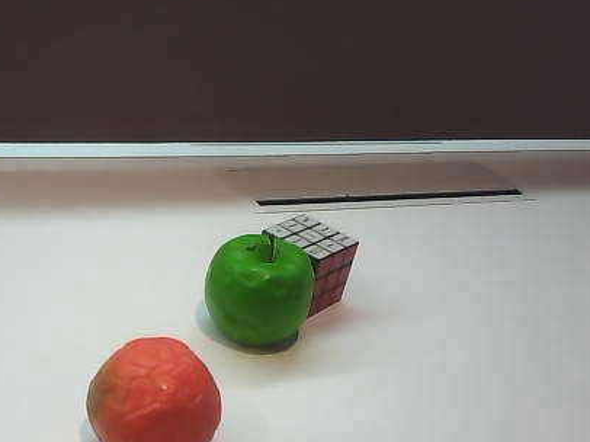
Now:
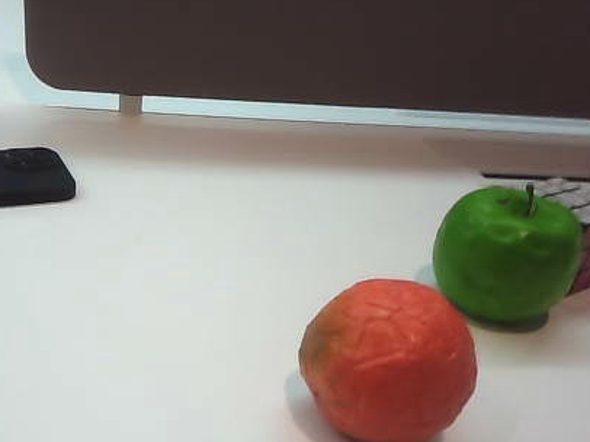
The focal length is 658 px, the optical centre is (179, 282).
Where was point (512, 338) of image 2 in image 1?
[269, 358]
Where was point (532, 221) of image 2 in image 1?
[273, 265]
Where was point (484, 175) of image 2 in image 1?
[259, 203]
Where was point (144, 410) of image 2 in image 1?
out of view
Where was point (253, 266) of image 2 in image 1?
[56, 316]
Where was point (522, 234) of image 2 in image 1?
[265, 278]
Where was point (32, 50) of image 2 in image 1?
out of view
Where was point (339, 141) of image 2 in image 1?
[138, 177]
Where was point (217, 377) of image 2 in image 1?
[21, 431]
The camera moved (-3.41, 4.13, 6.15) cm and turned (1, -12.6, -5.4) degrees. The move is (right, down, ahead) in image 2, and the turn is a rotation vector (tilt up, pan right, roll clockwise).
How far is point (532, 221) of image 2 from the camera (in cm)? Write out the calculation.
In image 1: (273, 265)
Lens distortion: small
Without the rotation = (273, 265) rotated by (-1, 12.6, 5.4) degrees = (429, 292)
Shift in x = 429 − 532 = -103 px
Pixels from centre = 429 − 179 = 250 px
Depth = (focal length × move right − pixels from centre × move ahead) ÷ shift = (658 × (-3.41) − 250 × 6.15) ÷ (-103) = (-2243.78 − 1537.5) ÷ (-103) = -3781.28 ÷ (-103) = 36.7 cm
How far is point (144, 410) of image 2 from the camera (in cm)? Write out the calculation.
In image 1: out of view, so can't triangulate
Depth by eye ≈ 31.5 cm
